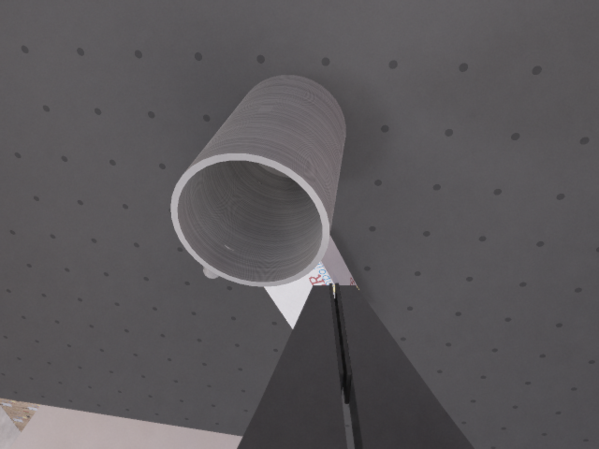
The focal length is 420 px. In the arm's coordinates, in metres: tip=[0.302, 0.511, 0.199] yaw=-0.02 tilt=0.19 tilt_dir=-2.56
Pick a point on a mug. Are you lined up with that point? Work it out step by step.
Mug: at (258, 200)
Going straight down, the gripper lands at: (357, 102)
Error right in the picture: about -0.054 m
Error up in the picture: about -0.050 m
Picture right, in the arm's axes = (cos(yaw), sin(yaw)) = (cos(-0.02), sin(-0.02)) = (1.000, -0.020)
Picture up, in the arm's axes = (-sin(yaw), cos(yaw)) = (0.020, 1.000)
Move = error right * picture right + error up * picture up = -0.054 * (1.000, -0.020) + (-0.050) * (0.020, 1.000) = (-0.055, -0.049) m
New position = tip + move = (0.302, 0.511) + (-0.055, -0.049) = (0.247, 0.462) m
Distance to move = sqrt((-0.055)^2 + (-0.049)^2) = 0.074 m
Lined up (within 0.02 m)? 0.074 >= 0.02, so no
